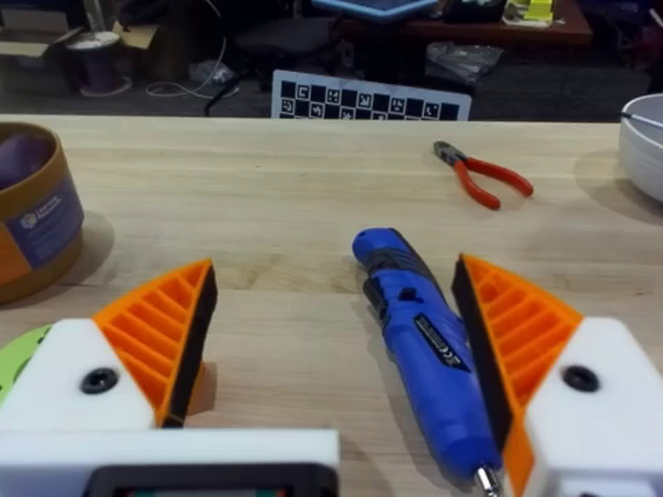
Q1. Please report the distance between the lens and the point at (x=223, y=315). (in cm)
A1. 38.7 cm

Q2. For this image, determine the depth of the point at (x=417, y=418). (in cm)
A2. 29.8 cm

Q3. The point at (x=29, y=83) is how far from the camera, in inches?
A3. 117.5 in

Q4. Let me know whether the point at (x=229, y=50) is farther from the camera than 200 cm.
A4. yes

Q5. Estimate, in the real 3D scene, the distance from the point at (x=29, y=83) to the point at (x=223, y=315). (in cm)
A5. 328.1 cm

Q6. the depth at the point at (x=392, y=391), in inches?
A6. 13.2 in

